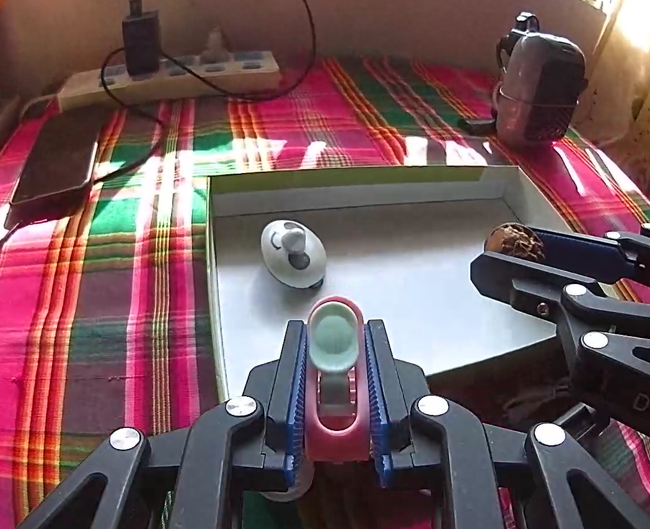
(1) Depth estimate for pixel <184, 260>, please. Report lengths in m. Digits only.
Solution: 0.223
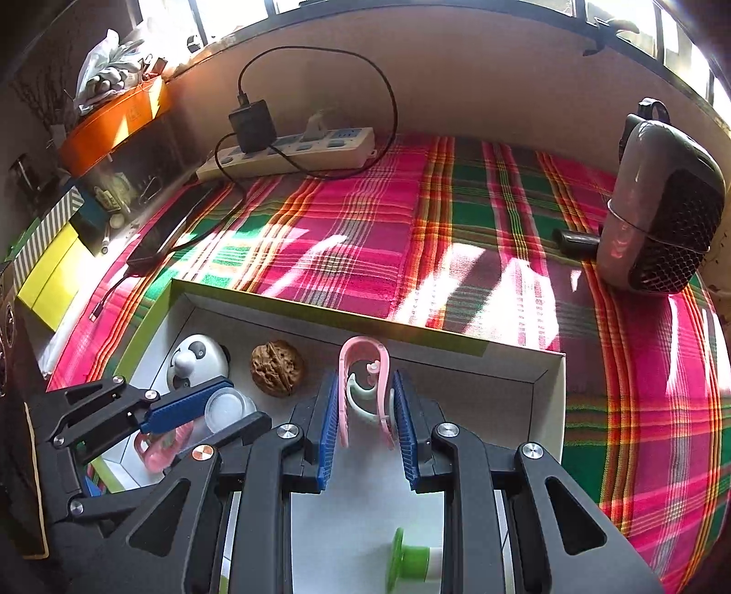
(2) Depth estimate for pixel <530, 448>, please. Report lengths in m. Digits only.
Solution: 0.064
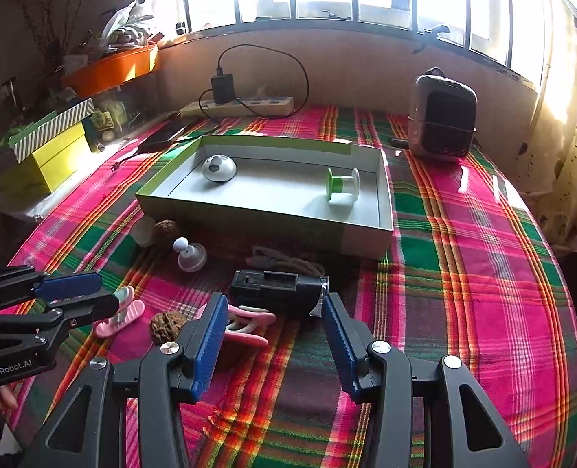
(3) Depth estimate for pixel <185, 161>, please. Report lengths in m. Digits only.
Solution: 0.292
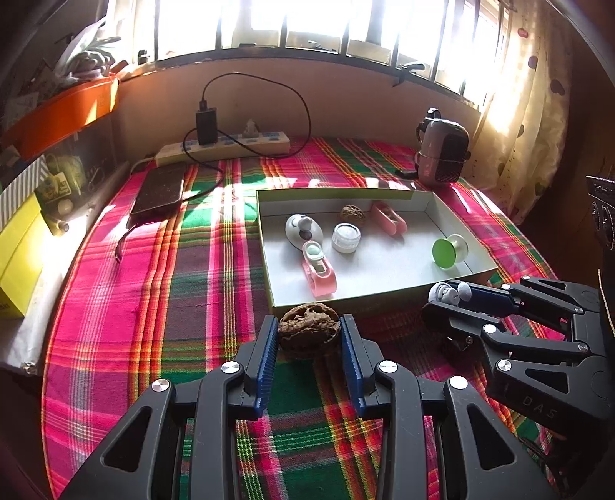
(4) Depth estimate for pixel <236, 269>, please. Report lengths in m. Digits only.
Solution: 0.210
